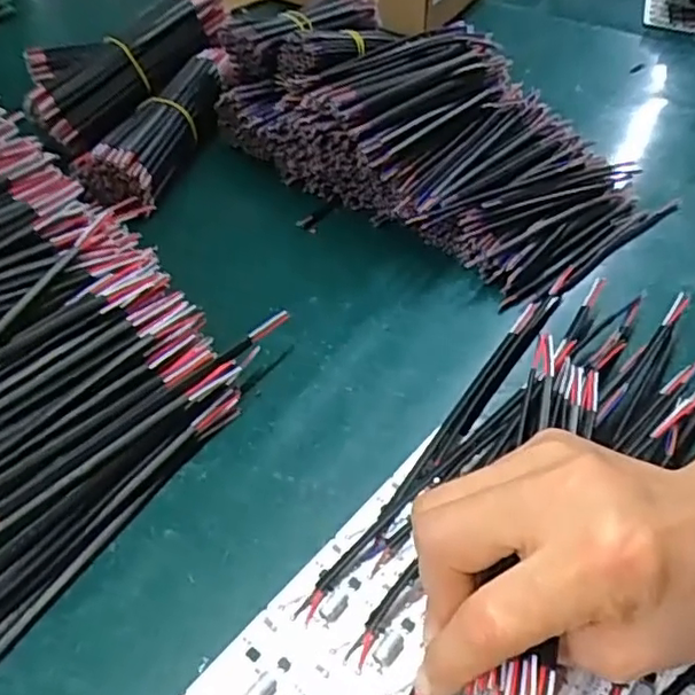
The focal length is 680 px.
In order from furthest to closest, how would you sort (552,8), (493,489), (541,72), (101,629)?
(552,8) > (541,72) > (101,629) > (493,489)

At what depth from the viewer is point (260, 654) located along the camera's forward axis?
0.796 feet

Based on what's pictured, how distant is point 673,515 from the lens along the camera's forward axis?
0.199m

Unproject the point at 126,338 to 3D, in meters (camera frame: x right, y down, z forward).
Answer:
(-0.100, -0.004, 0.305)

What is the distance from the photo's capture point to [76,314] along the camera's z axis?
0.302 m

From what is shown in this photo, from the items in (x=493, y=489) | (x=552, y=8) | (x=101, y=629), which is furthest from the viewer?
(x=552, y=8)

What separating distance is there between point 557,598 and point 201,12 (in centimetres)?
47.8

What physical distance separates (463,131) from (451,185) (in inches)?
1.68

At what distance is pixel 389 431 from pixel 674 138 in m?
0.385

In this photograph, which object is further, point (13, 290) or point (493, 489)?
point (13, 290)

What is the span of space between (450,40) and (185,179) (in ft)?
0.658

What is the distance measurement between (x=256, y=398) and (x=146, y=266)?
84 mm

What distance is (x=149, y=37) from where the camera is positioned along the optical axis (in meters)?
0.524

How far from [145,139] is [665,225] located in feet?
1.166

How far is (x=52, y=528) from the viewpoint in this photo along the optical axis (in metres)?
0.266

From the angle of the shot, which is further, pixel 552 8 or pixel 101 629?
pixel 552 8

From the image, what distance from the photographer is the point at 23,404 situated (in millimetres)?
280

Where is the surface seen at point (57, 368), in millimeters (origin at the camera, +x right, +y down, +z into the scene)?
(-125, 9, 291)

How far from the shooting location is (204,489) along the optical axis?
295 mm

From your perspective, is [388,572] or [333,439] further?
[333,439]

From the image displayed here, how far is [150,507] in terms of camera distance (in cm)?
28.7

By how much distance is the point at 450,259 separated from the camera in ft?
1.373

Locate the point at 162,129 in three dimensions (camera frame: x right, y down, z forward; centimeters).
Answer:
(-12.8, -15.1, 46.8)
